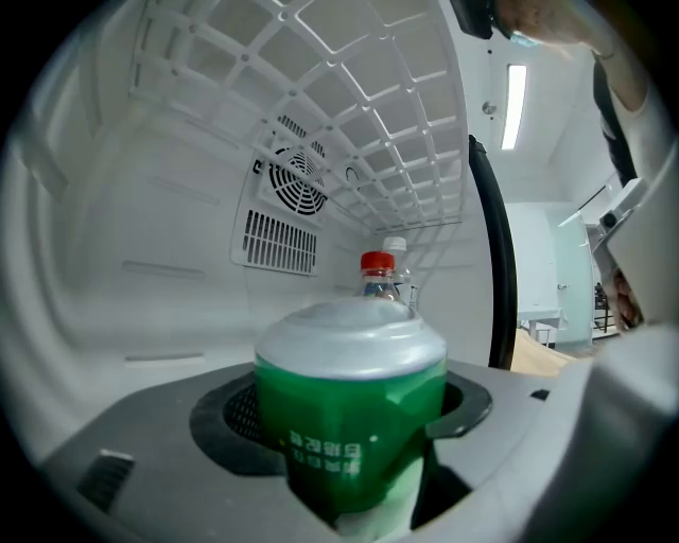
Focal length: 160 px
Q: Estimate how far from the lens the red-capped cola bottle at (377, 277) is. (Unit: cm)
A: 12.3 cm
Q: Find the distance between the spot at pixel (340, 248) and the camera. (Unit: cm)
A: 23.1 cm
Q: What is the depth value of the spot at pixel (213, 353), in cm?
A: 9.2 cm
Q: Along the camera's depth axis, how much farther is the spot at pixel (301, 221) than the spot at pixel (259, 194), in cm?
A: 4.5 cm
